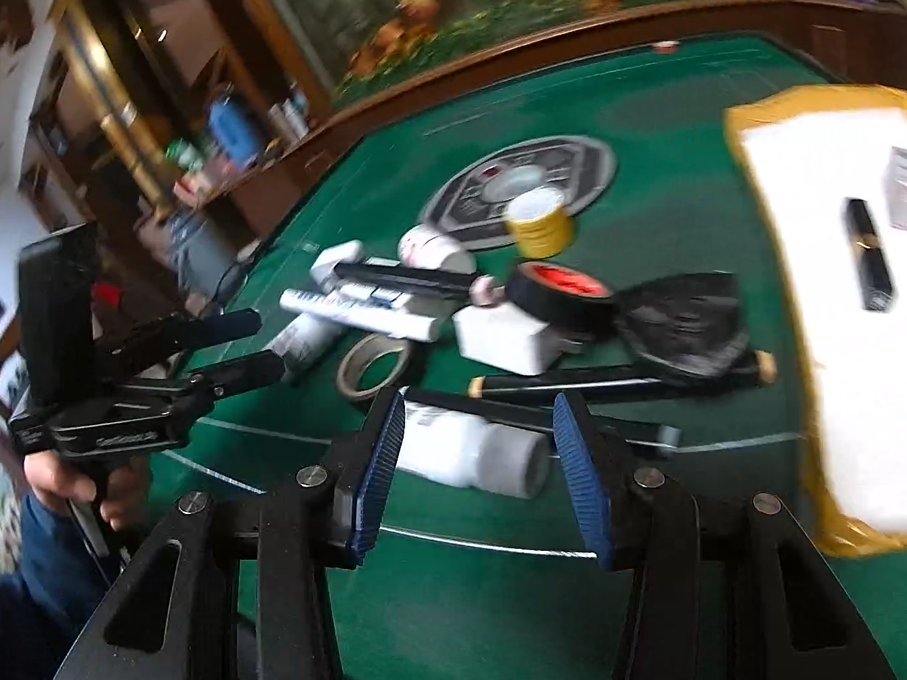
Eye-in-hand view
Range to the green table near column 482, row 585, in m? 0.143 m
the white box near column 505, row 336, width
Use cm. 3.1 cm
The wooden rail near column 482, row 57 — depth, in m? 1.183 m
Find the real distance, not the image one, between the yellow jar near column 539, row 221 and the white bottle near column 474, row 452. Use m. 0.160 m
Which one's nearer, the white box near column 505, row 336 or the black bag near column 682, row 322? the black bag
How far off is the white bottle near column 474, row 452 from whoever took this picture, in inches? 6.4 in
